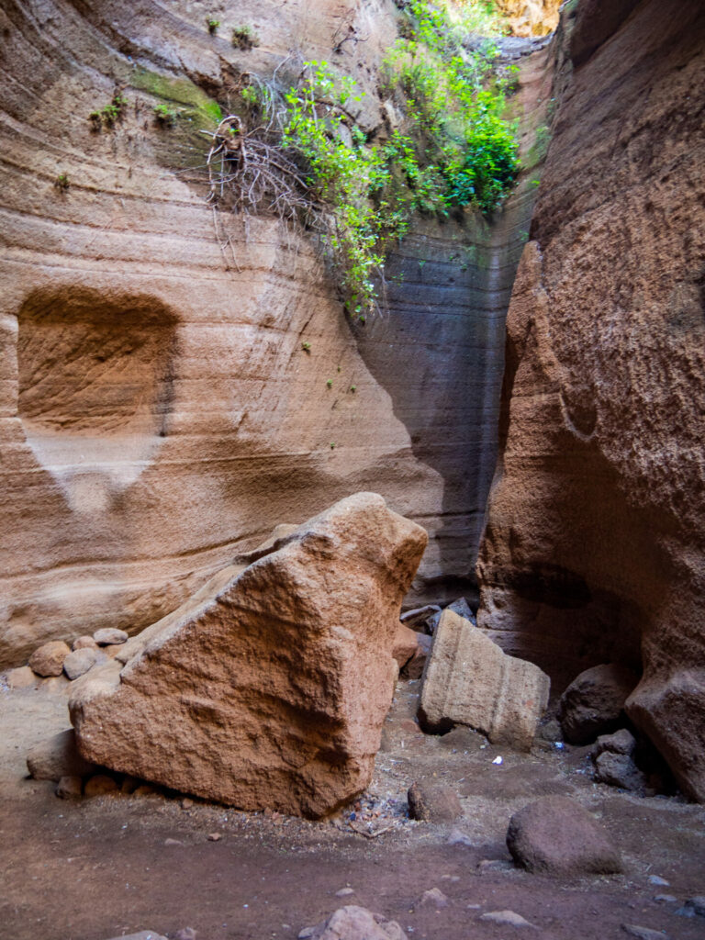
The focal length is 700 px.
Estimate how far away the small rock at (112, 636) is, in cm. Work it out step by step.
Endpoints: (93, 638), (127, 634)
Actual size ≈ 22.7 cm
Size in the image = √((127 − 93)² + (638 − 634)²) = 34 px
Depth = focal length × actual size ÷ size in the image = 700 × 22.7 ÷ 34 = 467.4 cm
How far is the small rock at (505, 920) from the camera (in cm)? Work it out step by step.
Endpoints: (480, 916), (537, 927)
Actual size ≈ 16.7 cm
Size in the image = √((537 − 480)² + (927 − 916)²) = 58 px
Depth = focal length × actual size ÷ size in the image = 700 × 16.7 ÷ 58 = 201.6 cm
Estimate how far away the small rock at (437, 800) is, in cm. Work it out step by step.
Endpoints: (407, 802), (460, 802)
Actual size ≈ 22.2 cm
Size in the image = 460 − 407 = 53 px
Depth = focal length × actual size ÷ size in the image = 700 × 22.2 ÷ 53 = 293.2 cm
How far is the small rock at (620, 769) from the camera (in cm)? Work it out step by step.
Endpoints: (594, 765), (645, 779)
Actual size ≈ 25.6 cm
Size in the image = √((645 − 594)² + (779 − 765)²) = 53 px
Depth = focal length × actual size ÷ size in the image = 700 × 25.6 ÷ 53 = 338.1 cm
